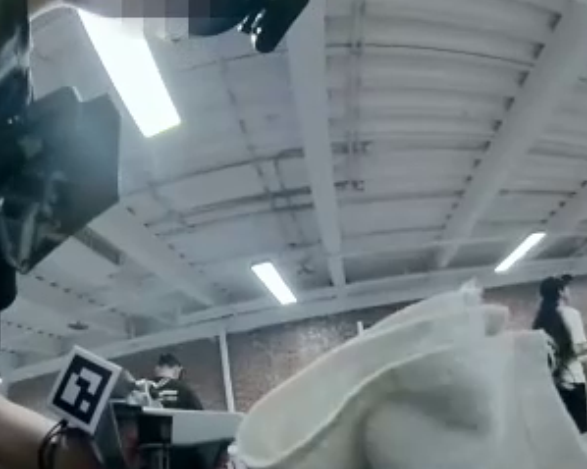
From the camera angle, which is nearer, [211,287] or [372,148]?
[372,148]

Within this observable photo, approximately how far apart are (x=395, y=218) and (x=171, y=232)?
231.1cm

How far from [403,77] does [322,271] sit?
283.6 cm

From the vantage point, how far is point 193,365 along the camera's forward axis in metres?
4.539

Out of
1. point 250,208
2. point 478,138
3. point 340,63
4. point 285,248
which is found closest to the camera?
point 340,63

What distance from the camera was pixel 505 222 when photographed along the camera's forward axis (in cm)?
319.0

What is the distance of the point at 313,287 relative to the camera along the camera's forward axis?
14.151 feet

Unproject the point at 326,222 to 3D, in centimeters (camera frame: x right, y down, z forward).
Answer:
(29.7, -11.1, 284.3)

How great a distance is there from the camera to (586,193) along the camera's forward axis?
240.3 centimetres

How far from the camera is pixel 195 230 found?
3.247 metres

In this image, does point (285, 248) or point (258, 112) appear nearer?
point (258, 112)

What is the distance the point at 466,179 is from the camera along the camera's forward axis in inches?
104.10

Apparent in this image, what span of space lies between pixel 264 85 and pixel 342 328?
3230 mm

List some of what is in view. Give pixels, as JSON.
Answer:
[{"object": "white cloth", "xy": [391, 407]}]

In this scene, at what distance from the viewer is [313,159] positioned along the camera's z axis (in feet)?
7.181

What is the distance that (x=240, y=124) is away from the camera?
2.255m

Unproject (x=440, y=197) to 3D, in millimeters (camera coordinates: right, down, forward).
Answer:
(1452, -457, 2893)

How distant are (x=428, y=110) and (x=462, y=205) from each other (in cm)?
126.5
